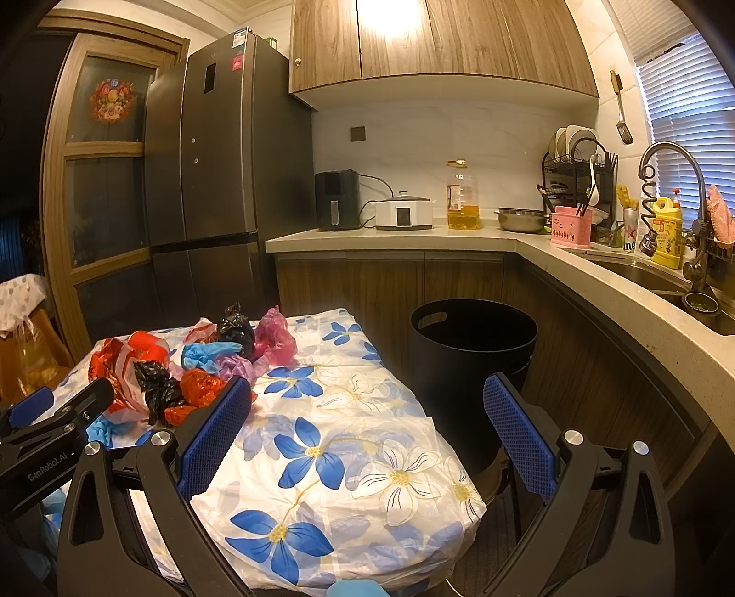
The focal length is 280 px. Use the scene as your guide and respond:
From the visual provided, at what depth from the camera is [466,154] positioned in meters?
1.336

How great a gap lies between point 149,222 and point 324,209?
93.9cm

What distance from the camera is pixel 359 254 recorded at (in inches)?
42.08

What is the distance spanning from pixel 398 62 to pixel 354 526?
149.0 cm

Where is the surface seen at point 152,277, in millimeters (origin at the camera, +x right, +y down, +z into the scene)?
(-1191, -128, 1251)

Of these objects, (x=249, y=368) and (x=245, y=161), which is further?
(x=245, y=161)

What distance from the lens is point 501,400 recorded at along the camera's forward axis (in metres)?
0.095

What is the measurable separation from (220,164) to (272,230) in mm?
378

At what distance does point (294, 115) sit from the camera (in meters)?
1.223

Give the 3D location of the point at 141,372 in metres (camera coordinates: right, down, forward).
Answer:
(-0.326, 0.104, 0.307)

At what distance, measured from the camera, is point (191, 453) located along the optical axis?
0.204 feet

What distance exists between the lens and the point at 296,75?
1.048 meters

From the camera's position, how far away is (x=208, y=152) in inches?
36.15

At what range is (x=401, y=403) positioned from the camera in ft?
1.289

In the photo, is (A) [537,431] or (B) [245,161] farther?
(B) [245,161]

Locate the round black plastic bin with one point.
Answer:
(473,349)

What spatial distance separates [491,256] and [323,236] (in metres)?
0.664

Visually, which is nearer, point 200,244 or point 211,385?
point 211,385
